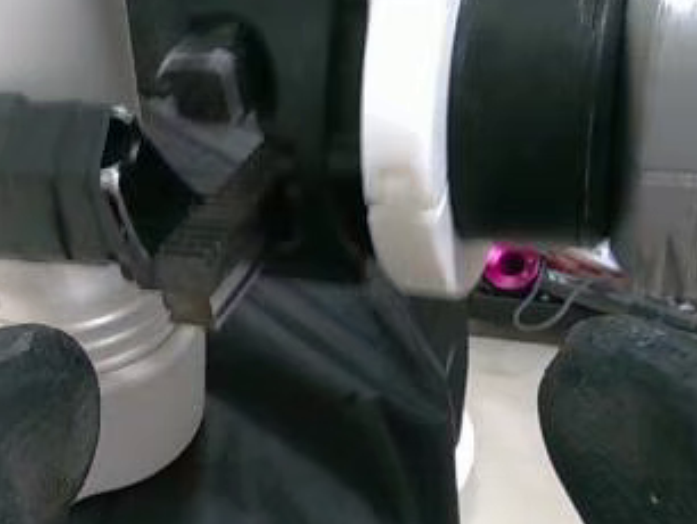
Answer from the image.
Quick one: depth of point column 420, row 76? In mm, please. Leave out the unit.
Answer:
122
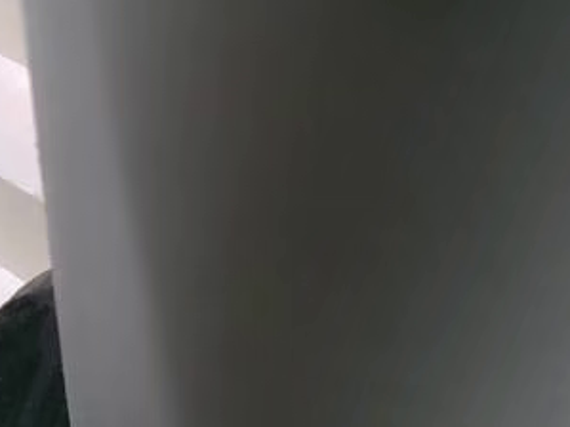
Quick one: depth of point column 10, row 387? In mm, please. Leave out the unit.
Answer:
61
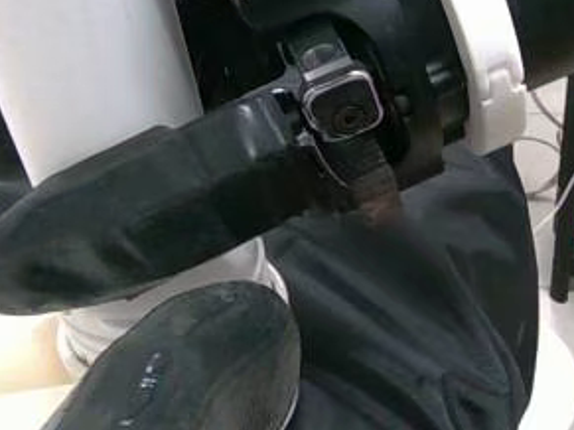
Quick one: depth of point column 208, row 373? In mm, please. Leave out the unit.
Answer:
78
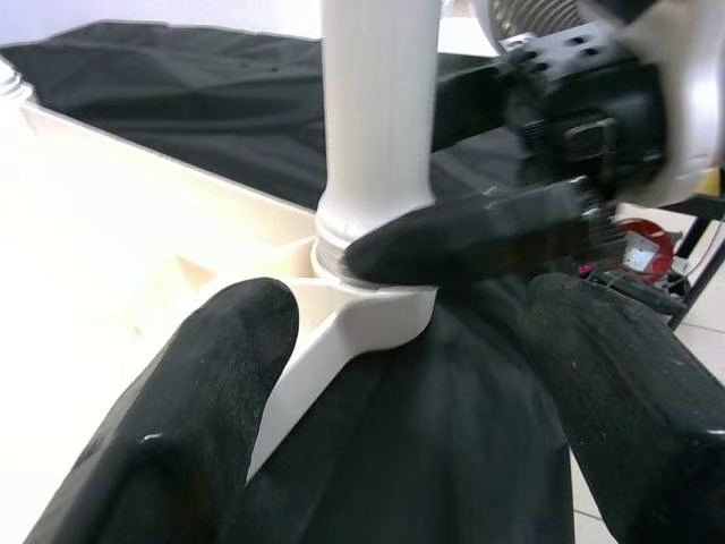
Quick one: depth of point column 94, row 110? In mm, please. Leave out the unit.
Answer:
343
